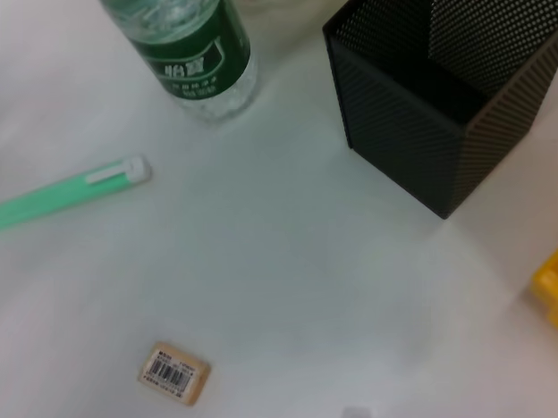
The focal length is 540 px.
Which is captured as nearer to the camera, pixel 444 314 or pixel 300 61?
pixel 444 314

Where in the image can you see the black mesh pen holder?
(413, 129)

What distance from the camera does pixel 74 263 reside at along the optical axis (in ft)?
1.074

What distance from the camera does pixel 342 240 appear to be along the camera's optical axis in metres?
0.298

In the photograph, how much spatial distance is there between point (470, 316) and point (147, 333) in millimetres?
172

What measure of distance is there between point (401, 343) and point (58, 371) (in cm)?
18.9

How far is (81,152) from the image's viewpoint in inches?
14.02

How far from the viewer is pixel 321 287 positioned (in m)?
0.291

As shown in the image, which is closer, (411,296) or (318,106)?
(411,296)

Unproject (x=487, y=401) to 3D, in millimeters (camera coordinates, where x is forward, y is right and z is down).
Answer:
(257, 98, 91)

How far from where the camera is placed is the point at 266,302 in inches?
11.60

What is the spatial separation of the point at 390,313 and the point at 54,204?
0.215m

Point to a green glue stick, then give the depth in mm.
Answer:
(74, 193), 342 mm

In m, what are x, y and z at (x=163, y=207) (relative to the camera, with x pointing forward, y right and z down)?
(0.328, -0.070, -0.001)

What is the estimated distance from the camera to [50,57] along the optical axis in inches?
15.48

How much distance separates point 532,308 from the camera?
0.267 meters

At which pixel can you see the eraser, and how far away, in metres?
(174, 374), 0.290 metres

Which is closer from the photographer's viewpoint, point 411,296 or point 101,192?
point 411,296

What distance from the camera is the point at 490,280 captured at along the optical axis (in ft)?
0.902
